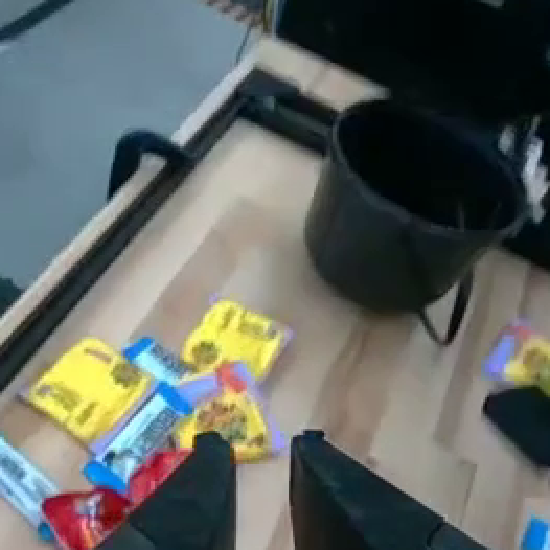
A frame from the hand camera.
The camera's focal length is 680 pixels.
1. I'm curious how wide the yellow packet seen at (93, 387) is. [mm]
72
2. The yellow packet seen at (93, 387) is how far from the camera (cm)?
52.4
